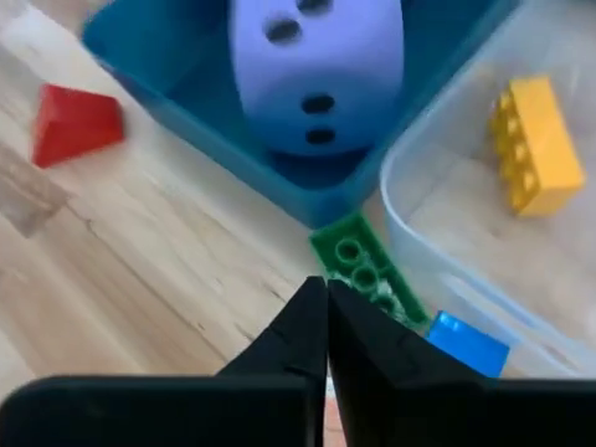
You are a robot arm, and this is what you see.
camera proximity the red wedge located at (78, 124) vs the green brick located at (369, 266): The green brick.
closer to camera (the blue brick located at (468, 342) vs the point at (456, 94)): The blue brick located at (468, 342).
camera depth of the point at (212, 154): 241 millimeters.
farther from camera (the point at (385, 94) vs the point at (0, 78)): The point at (0, 78).
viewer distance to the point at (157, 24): 261 millimeters.
